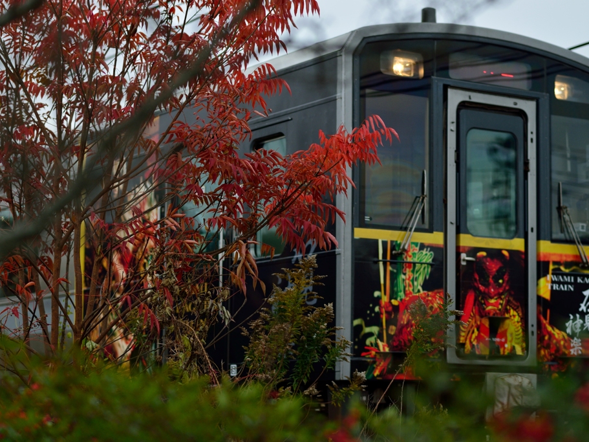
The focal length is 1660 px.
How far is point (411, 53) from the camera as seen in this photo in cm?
1226

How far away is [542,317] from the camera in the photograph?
41.1 ft

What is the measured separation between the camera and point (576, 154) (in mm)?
13375

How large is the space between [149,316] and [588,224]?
16.9ft

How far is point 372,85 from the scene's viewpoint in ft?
39.0

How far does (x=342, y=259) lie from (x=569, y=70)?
334 centimetres

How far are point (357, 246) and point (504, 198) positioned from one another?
1821 millimetres

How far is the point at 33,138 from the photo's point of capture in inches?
365

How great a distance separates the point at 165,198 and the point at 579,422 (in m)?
7.79

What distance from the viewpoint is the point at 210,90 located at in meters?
9.42

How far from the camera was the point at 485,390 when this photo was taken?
290 cm

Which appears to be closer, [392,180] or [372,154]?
[372,154]

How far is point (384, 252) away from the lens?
453 inches

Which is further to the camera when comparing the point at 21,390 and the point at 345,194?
the point at 345,194

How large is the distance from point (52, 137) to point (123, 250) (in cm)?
78

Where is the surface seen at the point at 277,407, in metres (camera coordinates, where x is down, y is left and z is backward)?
(0.34, 0.03, -3.02)

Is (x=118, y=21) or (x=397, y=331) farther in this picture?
(x=397, y=331)

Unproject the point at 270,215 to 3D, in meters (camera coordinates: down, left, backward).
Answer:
(-0.03, 0.13, -8.96)

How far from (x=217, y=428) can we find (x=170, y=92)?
0.90m

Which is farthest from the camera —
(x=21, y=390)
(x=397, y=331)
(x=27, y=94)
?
(x=397, y=331)

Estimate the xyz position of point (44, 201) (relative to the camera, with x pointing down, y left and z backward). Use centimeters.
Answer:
(-10, 132, -876)

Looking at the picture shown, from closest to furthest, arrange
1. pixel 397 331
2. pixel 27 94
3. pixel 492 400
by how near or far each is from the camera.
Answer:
pixel 492 400 < pixel 27 94 < pixel 397 331

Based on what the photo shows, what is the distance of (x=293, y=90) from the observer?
1250 cm
